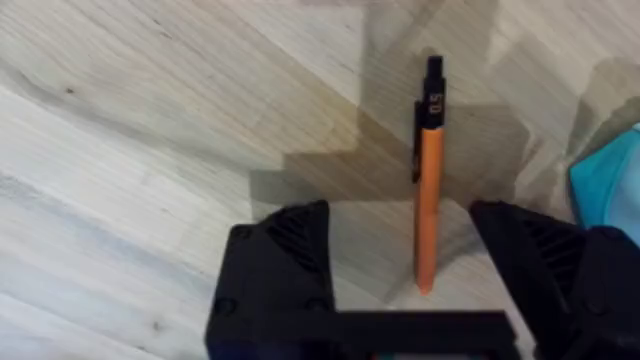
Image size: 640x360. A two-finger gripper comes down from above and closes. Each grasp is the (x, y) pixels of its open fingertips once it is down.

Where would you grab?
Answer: [[392, 191], [450, 185]]

